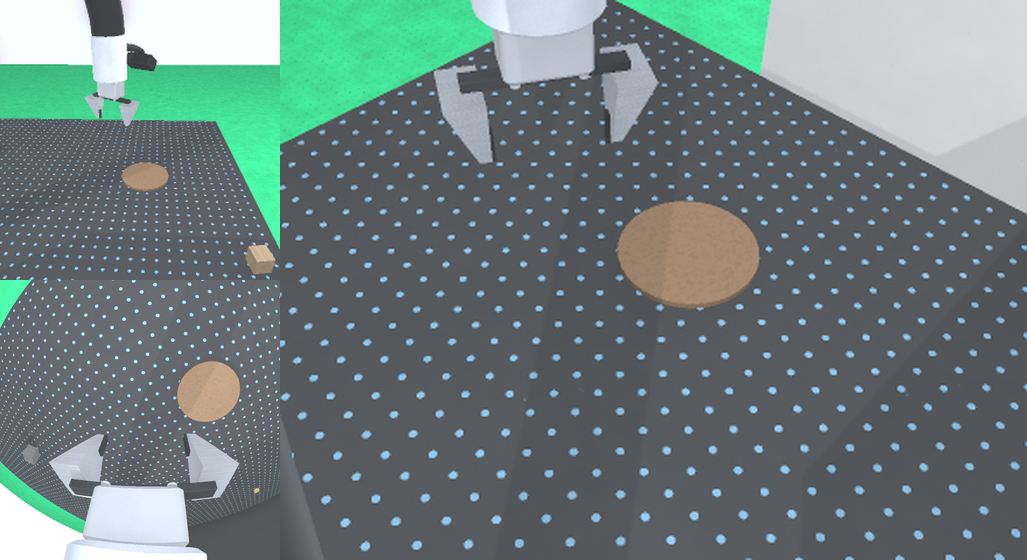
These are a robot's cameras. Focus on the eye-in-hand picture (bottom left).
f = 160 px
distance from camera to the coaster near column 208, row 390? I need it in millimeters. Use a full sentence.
From the viewpoint of this photo, the coaster near column 208, row 390 is 190 mm away.
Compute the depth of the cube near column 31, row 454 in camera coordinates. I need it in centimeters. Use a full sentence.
In this image, the depth of the cube near column 31, row 454 is roughly 28.7 cm.
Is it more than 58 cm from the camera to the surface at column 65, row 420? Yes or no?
No.
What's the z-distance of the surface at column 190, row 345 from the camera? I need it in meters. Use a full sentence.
From the viewpoint of this photo, the surface at column 190, row 345 is 0.164 m away.
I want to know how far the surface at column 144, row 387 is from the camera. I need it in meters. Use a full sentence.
The surface at column 144, row 387 appears at a camera distance of 0.203 m.
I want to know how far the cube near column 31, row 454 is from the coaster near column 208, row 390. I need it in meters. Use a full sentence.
The actual distance between the cube near column 31, row 454 and the coaster near column 208, row 390 is close to 0.370 m.
